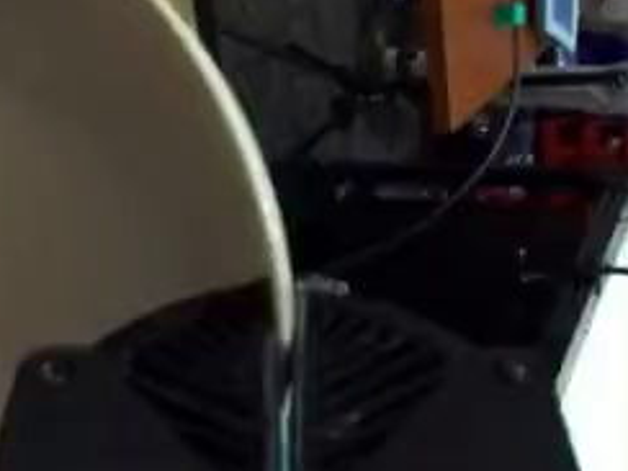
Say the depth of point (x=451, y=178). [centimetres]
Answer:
331.7 centimetres
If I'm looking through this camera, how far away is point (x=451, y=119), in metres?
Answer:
1.602 metres
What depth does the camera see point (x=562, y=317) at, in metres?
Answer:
2.334 metres
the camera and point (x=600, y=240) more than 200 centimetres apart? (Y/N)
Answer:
Y
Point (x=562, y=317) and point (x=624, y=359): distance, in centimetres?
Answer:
72.8 centimetres
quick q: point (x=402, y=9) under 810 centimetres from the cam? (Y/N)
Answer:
Y
